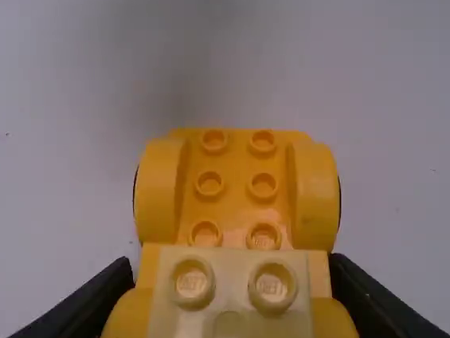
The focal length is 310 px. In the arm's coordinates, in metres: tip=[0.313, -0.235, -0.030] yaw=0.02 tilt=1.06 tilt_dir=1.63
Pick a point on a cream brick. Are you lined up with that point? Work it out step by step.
Cream brick: at (226, 327)
Going straight down, the gripper lands at: (230, 273)
Error right in the picture: about 0.001 m
Error up in the picture: about -0.018 m
Picture right, in the arm's axes = (cos(yaw), sin(yaw)) = (cos(0.02), sin(0.02)) = (1.000, 0.020)
Picture up, in the arm's axes = (-sin(yaw), cos(yaw)) = (-0.020, 1.000)
Move = error right * picture right + error up * picture up = 0.001 * (1.000, 0.020) + (-0.018) * (-0.020, 1.000) = (0.001, -0.018) m
Target = tip + move = (0.313, -0.235) + (0.001, -0.018) = (0.314, -0.253) m
Distance to move = sqrt(0.001^2 + (-0.018)^2) = 0.018 m
Lined up (within 0.02 m)? 0.018 < 0.02, so yes
